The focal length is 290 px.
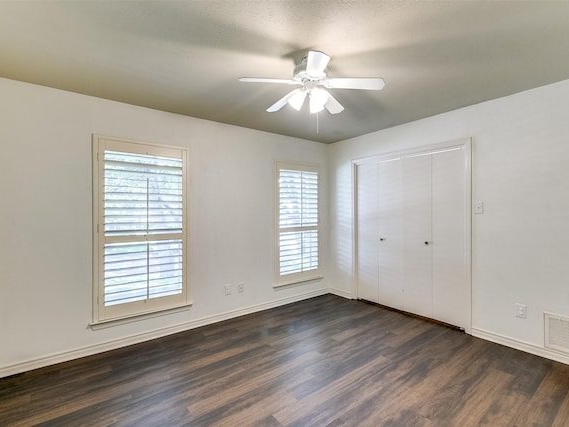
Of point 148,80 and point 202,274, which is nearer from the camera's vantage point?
point 148,80

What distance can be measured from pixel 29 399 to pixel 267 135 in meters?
3.37

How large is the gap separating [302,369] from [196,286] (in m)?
1.54

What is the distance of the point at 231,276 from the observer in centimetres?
359

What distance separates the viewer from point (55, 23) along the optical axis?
5.53ft

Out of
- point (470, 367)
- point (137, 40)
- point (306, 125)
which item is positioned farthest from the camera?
point (306, 125)

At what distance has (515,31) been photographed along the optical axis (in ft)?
5.58

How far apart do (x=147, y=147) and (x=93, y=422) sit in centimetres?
229

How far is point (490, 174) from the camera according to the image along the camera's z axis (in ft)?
9.27

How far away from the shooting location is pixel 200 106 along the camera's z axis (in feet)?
9.67

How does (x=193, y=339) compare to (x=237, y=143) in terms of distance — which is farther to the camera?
(x=237, y=143)

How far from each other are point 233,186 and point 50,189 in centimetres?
175

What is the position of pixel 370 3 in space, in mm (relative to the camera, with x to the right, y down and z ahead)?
(448, -1092, 1482)

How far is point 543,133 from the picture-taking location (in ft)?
8.18

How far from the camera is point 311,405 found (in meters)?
1.95

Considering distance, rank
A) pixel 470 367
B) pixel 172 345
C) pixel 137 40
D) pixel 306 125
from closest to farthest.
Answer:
1. pixel 137 40
2. pixel 470 367
3. pixel 172 345
4. pixel 306 125

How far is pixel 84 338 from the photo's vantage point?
269cm

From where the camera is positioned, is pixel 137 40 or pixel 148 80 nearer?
pixel 137 40

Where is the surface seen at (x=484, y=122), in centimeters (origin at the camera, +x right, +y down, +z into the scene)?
(204, -93, 286)

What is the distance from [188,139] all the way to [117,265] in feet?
4.93

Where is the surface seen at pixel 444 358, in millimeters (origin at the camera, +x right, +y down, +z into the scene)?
(1428, 1292, 2522)

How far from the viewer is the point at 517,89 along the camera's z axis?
2536 mm

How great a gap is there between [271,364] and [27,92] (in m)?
3.06
